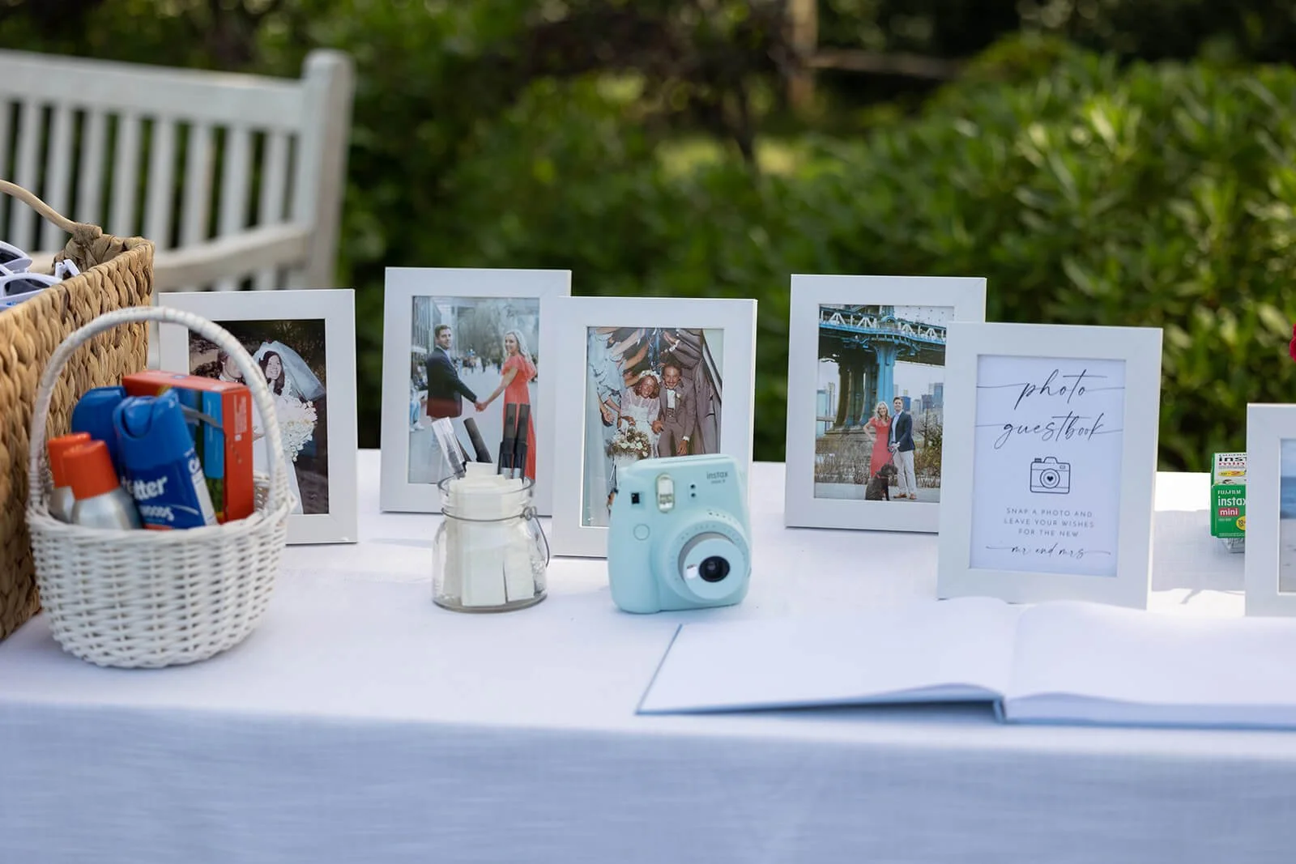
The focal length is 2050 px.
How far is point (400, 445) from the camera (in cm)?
175.6
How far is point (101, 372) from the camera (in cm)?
157.5
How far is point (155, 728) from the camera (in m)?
1.38
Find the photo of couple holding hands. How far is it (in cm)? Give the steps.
Location: (455, 390)
Edge pixels: (411, 417), (535, 364)
Size in the image = √((535 − 411)² + (417 − 364)²) = 135 px
Real size ≈ 11.3 cm
Depth = focal length × real size ÷ size in the image = 2050 × 11.3 ÷ 135 = 171.6 cm
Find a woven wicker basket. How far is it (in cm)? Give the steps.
Location: (157, 565)
Edge pixels: (149, 666), (170, 308)
Size in the image = √((170 − 149)² + (666 − 308)²) = 359 px
Real size ≈ 24.6 cm
Depth = focal length × real size ÷ size in the image = 2050 × 24.6 ÷ 359 = 140.5 cm
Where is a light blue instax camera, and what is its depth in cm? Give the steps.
Location: (679, 535)
Edge pixels: (658, 610), (700, 456)
Size in the image = √((700 − 658)² + (610 − 456)²) = 160 px
Real size ≈ 11.9 cm
Depth = focal length × real size ÷ size in the image = 2050 × 11.9 ÷ 160 = 152.5 cm
